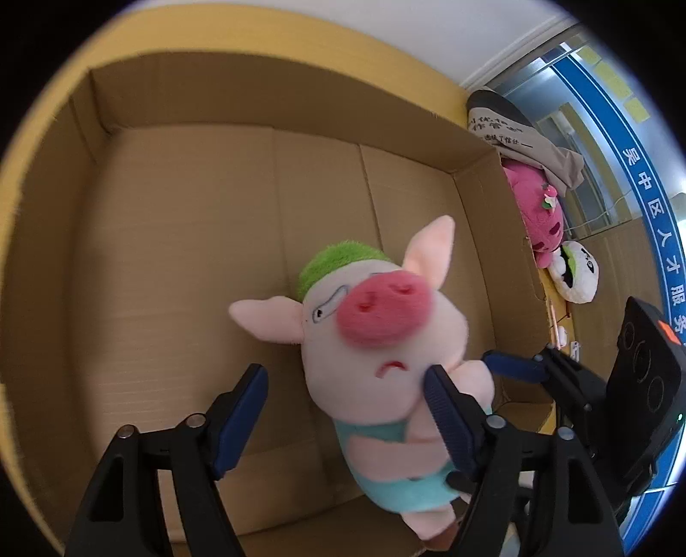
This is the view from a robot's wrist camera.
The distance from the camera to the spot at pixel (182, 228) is 15cm.
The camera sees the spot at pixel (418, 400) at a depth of 11cm.
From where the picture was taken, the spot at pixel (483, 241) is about 30cm away.
